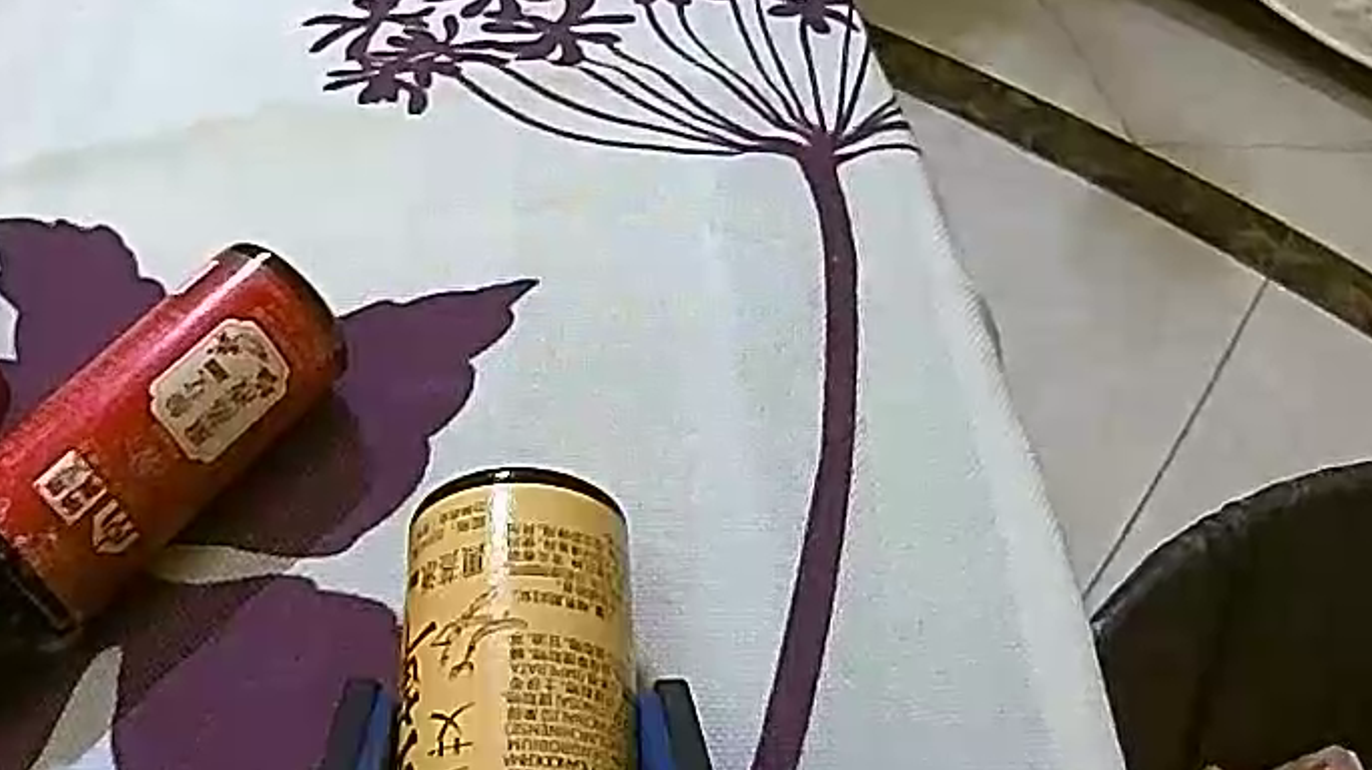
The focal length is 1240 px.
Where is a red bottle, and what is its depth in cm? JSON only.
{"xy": [165, 420], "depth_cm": 14.5}
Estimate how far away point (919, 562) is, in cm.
14.5
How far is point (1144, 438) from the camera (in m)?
0.940
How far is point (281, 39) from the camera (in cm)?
23.5
